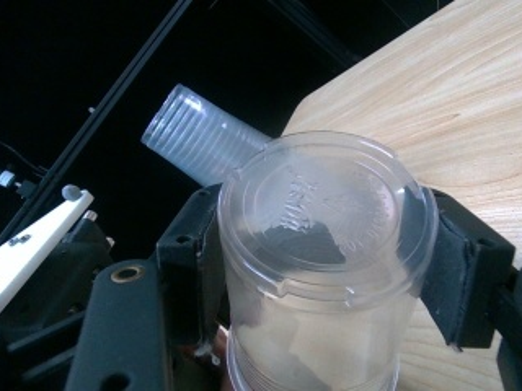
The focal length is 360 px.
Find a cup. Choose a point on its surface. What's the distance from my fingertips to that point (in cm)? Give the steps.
Where the fingertips would meet: at (309, 222), depth: about 11.2 cm
Cup: at (328, 214), depth: about 8.8 cm
Ahead = object depth - fingertip depth = 8.8 - 11.2 = -2.4 cm
Right of the fingertips: about 0.3 cm
Down from the fingertips: about -0.4 cm
Distance = sqrt(ahead^2 + right^2 + down^2) = sqrt((-2.4)^2 + 0.3^2 + (-0.4)^2) = 2.5 cm
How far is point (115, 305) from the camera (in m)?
0.061
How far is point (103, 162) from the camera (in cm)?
115.8
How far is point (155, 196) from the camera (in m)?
1.275
